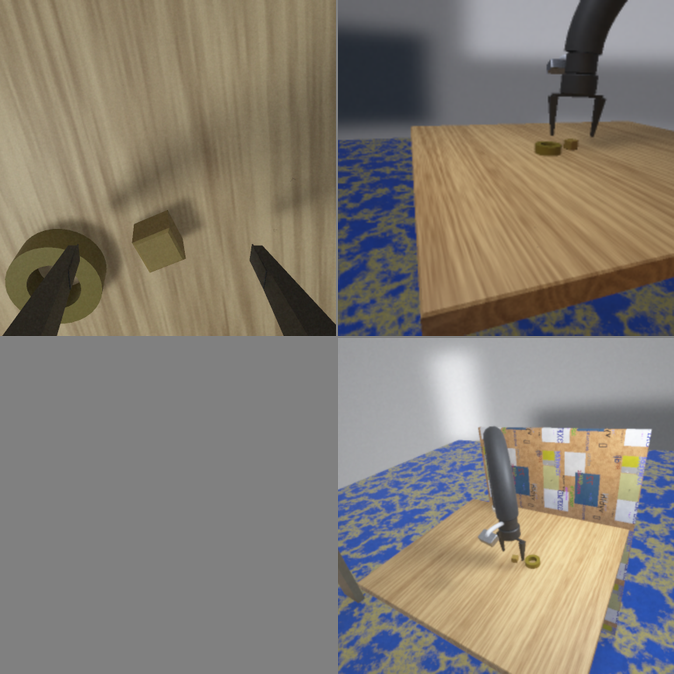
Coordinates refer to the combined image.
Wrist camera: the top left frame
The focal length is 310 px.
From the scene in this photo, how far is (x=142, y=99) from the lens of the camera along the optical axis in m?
0.16

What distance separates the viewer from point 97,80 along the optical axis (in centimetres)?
16.0

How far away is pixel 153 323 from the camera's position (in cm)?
22.1

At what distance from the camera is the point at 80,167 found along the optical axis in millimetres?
177

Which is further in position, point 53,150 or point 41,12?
point 53,150

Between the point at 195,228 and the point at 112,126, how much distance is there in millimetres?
80

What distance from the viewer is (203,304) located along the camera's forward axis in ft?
0.71

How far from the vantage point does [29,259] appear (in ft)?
0.57

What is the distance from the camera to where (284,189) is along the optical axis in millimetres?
188

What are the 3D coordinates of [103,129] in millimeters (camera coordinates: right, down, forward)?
(-35, -21, 169)

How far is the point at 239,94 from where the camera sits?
16.6 cm

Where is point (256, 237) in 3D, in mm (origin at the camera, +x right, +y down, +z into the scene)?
(55, 43, 199)

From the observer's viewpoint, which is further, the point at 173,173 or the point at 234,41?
the point at 173,173

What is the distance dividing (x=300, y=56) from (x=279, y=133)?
0.131ft

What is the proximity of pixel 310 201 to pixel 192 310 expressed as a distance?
0.354 ft

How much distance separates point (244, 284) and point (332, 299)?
0.208 ft

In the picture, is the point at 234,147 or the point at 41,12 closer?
the point at 41,12
